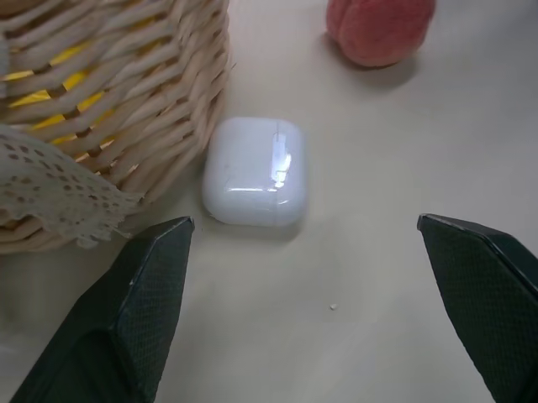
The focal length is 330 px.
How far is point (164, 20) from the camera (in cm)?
10.1
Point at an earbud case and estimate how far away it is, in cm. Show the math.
Position in the image: (255, 172)
Edge pixels: (204, 172), (306, 172)
Apparent size = 306 - 204 = 102 px
Actual size ≈ 4.6 cm
Depth = focal length × actual size / apparent size = 330 × 4.6 / 102 = 14.9 cm
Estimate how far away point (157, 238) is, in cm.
7.6
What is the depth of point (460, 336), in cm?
7.9
